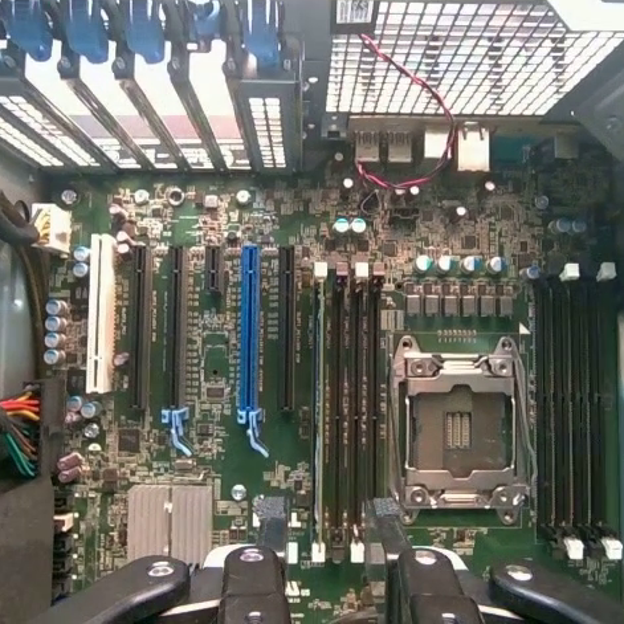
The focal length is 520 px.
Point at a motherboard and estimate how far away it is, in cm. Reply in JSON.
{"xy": [318, 339], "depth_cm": 28.9}
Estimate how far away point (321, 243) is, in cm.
29.9
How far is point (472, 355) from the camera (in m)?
0.292
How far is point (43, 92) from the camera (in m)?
0.204
